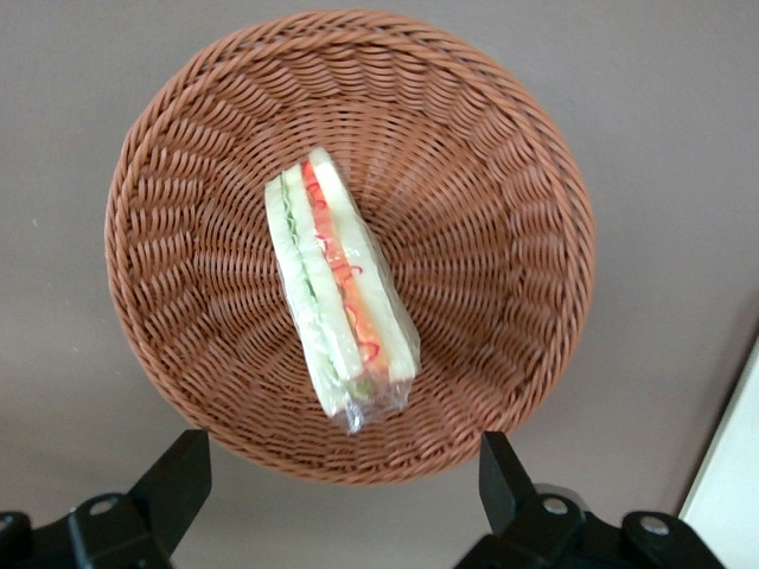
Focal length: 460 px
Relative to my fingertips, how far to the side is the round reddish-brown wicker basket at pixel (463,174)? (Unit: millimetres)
right by 64

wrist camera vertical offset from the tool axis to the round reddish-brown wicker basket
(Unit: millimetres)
up by 103

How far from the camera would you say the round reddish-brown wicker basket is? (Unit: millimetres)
293

